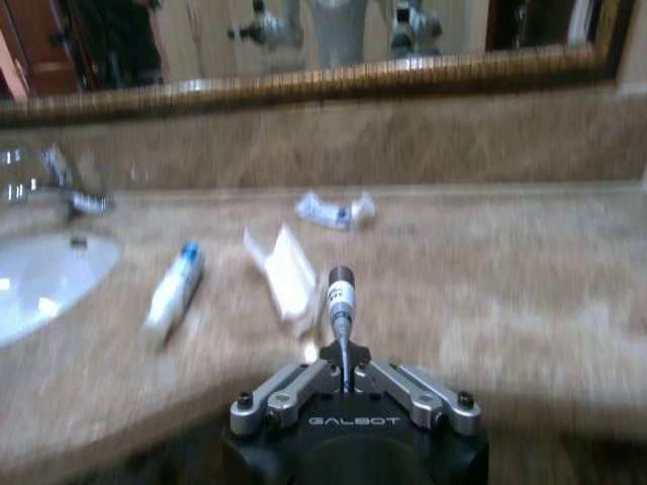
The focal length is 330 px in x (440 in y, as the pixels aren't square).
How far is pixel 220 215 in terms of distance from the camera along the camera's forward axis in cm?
65.3

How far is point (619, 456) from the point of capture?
1.016 feet

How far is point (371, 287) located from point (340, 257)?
7.7 cm

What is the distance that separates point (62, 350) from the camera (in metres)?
0.41

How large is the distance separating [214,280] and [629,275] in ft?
1.79

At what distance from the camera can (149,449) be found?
352 millimetres

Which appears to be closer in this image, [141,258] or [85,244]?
[141,258]

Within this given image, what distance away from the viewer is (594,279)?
40.5 cm

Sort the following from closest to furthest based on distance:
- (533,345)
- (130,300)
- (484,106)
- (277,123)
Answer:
(533,345)
(130,300)
(484,106)
(277,123)

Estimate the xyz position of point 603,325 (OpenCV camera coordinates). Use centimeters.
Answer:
(29.8, 6.3, 35.2)

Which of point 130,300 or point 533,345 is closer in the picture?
point 533,345

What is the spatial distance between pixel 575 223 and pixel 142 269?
2.240 feet

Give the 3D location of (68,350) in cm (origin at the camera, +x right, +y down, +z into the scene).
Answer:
(-32.6, 9.6, 41.2)

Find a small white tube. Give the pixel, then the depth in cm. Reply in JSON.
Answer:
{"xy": [339, 288], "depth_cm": 24.2}

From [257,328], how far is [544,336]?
0.32 m

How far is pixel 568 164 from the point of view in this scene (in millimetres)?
559

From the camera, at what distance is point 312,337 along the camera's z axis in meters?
0.39

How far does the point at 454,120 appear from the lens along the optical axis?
0.58 m
